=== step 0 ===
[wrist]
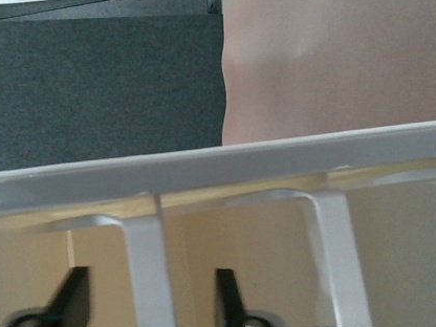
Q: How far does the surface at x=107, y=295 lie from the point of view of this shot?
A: 0.180 metres
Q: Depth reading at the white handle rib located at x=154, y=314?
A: 0.125 metres
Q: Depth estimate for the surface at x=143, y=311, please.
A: 0.125 metres
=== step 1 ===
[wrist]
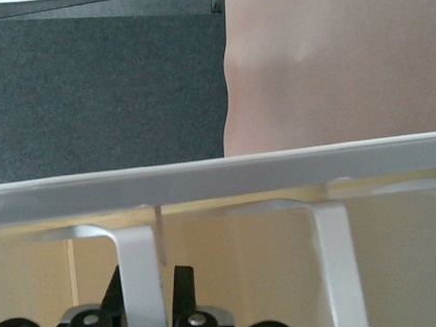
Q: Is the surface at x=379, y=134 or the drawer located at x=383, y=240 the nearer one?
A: the drawer located at x=383, y=240
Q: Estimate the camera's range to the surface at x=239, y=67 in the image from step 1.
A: 0.502 metres
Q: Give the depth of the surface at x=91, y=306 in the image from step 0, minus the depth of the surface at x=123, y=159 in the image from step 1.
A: -2.403 metres
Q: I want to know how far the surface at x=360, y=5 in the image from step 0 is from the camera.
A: 0.269 metres
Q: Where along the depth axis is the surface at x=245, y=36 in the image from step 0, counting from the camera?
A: 0.466 metres
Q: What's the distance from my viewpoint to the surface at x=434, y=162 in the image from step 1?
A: 0.155 metres
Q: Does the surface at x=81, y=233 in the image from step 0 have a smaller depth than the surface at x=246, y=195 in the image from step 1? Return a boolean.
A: false
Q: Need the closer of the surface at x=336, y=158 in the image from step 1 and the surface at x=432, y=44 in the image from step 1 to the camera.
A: the surface at x=336, y=158 in the image from step 1
